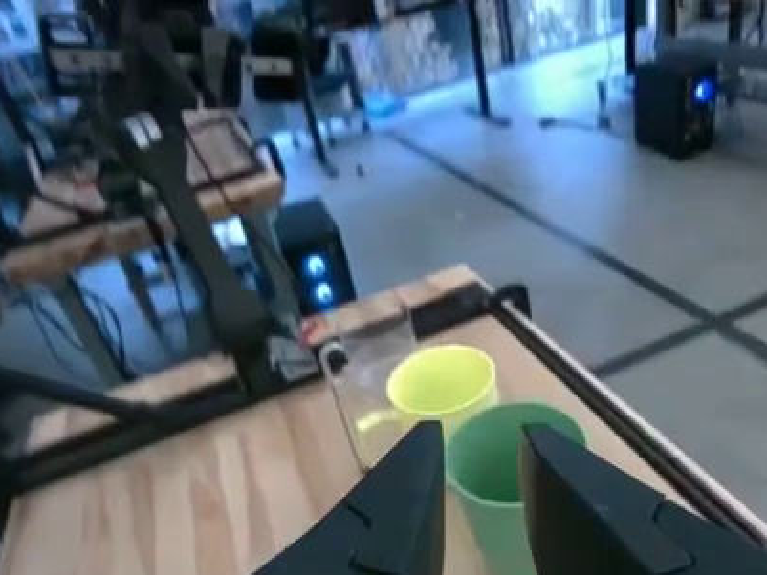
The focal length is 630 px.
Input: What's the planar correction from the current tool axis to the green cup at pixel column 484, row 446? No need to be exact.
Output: Move 2cm to the right and 15cm down.
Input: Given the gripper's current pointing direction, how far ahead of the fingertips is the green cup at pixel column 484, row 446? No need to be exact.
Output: Estimated 25cm.
